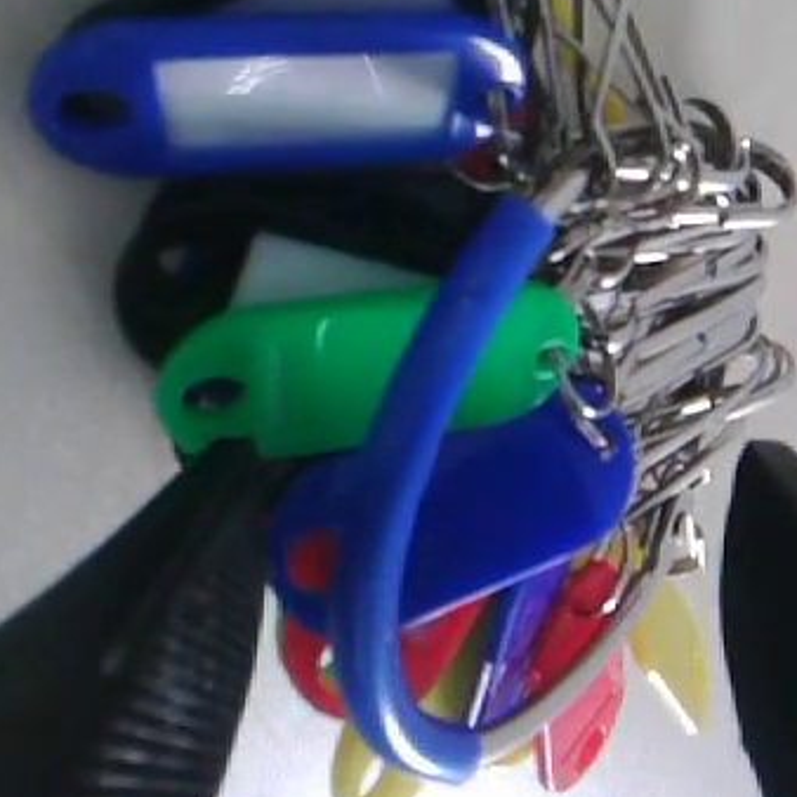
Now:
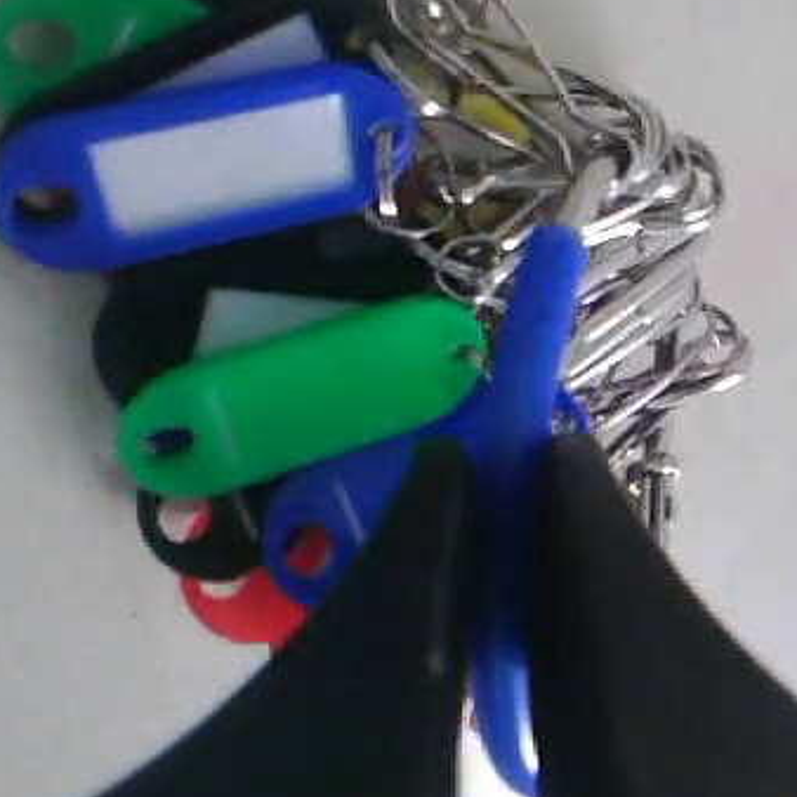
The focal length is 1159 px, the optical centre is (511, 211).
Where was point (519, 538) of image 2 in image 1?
on the gripper
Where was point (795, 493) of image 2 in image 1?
hidden
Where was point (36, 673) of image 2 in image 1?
hidden
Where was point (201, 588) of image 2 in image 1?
hidden
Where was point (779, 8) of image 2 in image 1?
out of view
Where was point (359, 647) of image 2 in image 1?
on the gripper
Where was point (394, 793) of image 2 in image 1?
on the gripper
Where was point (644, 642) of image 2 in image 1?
on the gripper
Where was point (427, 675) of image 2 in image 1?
on the gripper
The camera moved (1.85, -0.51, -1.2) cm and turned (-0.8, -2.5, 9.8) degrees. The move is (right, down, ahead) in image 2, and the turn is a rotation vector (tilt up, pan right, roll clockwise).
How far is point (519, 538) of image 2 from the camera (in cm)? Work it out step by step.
In image 1: it moves with the camera, so can't triangulate
Estimated depth ≈ 10.0 cm
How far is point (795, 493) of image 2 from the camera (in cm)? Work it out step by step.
In image 1: hidden, so can't triangulate
Estimated depth ≈ 25.9 cm
